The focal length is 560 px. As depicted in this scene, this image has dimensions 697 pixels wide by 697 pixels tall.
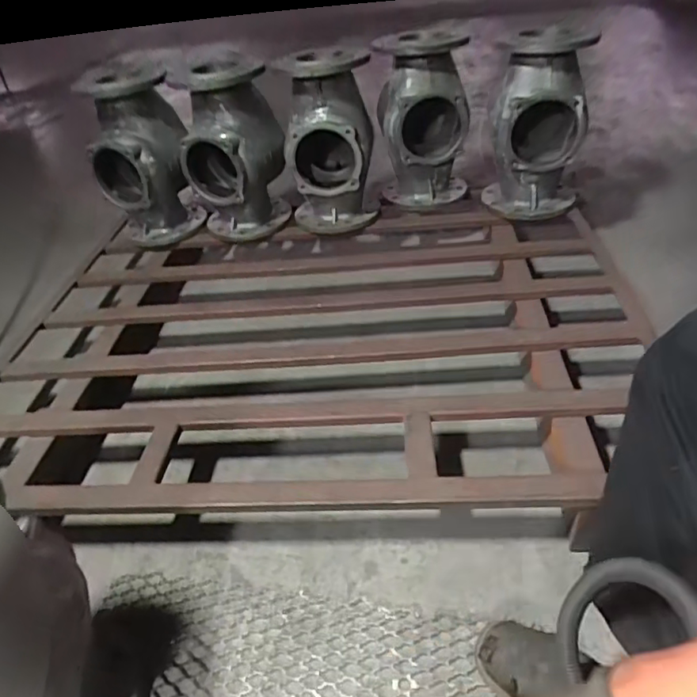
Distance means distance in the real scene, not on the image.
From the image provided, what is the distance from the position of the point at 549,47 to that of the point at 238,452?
991 millimetres

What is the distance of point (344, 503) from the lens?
753mm

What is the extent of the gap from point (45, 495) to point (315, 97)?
2.911ft

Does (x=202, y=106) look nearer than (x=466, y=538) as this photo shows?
No

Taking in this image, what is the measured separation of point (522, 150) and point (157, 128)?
83.3cm

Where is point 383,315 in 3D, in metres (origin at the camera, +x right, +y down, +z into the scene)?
(0.078, -0.073, 1.246)

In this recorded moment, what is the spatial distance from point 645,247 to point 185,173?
1.10 m

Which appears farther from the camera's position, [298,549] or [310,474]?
[310,474]

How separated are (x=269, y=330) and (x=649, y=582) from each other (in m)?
0.94

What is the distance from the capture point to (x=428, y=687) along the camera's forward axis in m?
0.68

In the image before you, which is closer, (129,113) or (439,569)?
(439,569)

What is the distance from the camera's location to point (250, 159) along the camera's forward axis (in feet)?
4.74

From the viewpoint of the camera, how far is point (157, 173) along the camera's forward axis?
1.28m

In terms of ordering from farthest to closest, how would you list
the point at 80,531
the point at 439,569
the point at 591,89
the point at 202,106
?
the point at 591,89
the point at 202,106
the point at 80,531
the point at 439,569

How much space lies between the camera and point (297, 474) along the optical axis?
956mm

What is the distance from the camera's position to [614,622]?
57.7 cm

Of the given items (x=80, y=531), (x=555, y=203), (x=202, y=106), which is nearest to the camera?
(x=80, y=531)

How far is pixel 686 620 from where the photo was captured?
450 mm

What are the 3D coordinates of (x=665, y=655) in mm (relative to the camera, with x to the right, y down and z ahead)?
(176, 170, 313)

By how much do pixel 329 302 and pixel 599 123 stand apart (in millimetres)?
1663

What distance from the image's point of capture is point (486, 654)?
2.106 feet

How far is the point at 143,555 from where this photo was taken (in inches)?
34.42

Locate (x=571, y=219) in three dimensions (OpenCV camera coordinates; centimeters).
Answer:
(52.5, -30.3, 133.1)
